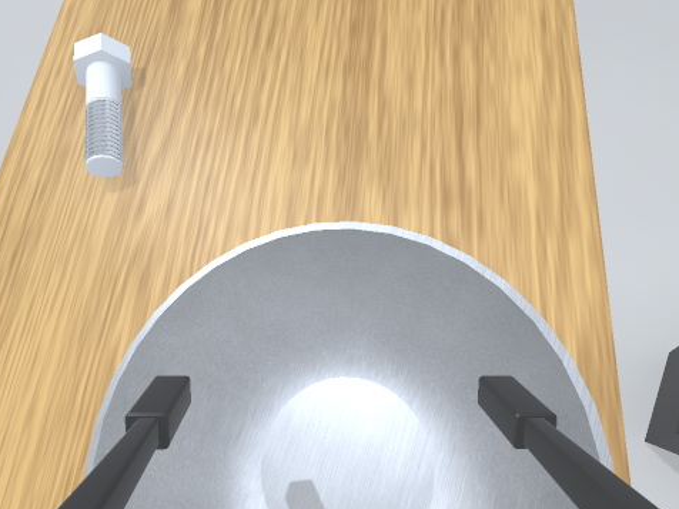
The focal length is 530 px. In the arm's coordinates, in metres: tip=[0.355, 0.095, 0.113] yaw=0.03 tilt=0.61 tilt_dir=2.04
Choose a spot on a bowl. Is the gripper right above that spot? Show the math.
Bowl: at (347, 381)
Spot straight below the gripper: (374, 419)
Gap right in the picture: about -0.011 m
Gap up in the picture: about 0.015 m
Picture right, in the arm's axes = (cos(yaw), sin(yaw)) = (cos(0.03), sin(0.03)) = (1.000, 0.030)
Picture up, in the arm's axes = (-sin(yaw), cos(yaw)) = (-0.030, 1.000)
Move = gap right * picture right + gap up * picture up = -0.011 * (1.000, 0.030) + 0.015 * (-0.030, 1.000) = (-0.011, 0.015) m
Goal = tip + move = (0.355, 0.095) + (-0.011, 0.015) = (0.344, 0.110) m
Length of the move = sqrt((-0.011)^2 + 0.015^2) = 0.019 m
Lined up (within 0.02 m)? 0.019 < 0.02, so yes
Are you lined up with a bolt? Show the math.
Bolt: at (103, 100)
Spot straight below the gripper: (374, 419)
Gap right in the picture: about -0.139 m
Gap up in the picture: about 0.173 m
Picture right, in the arm's axes = (cos(yaw), sin(yaw)) = (cos(0.03), sin(0.03)) = (1.000, 0.030)
Picture up, in the arm's axes = (-sin(yaw), cos(yaw)) = (-0.030, 1.000)
Move = gap right * picture right + gap up * picture up = -0.139 * (1.000, 0.030) + 0.173 * (-0.030, 1.000) = (-0.144, 0.169) m
Goal = tip + move = (0.355, 0.095) + (-0.144, 0.169) = (0.211, 0.264) m
Length of the move = sqrt((-0.144)^2 + 0.169^2) = 0.222 m
Lined up (within 0.02 m)? 0.222 >= 0.02, so no
